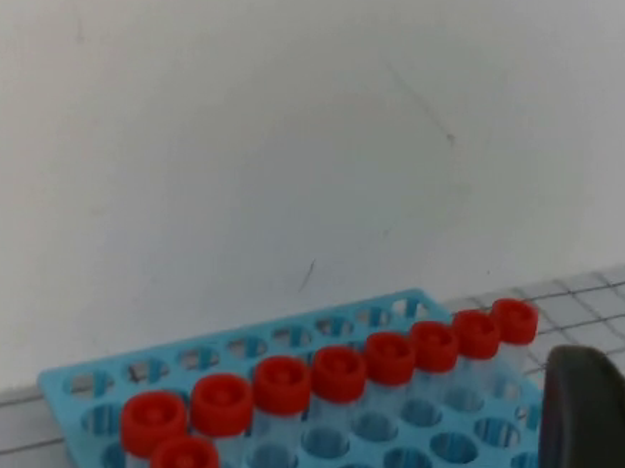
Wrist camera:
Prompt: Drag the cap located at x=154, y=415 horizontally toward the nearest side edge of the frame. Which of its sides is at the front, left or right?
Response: left

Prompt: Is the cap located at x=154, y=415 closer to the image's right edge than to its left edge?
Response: no

